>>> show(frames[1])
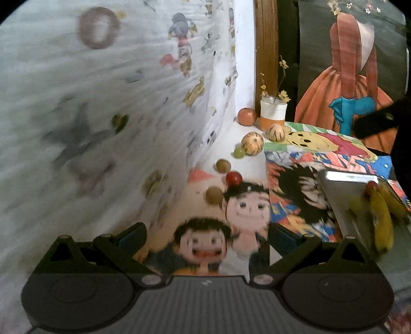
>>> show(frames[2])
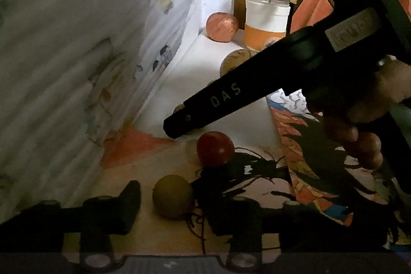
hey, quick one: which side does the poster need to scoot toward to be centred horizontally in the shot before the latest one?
left

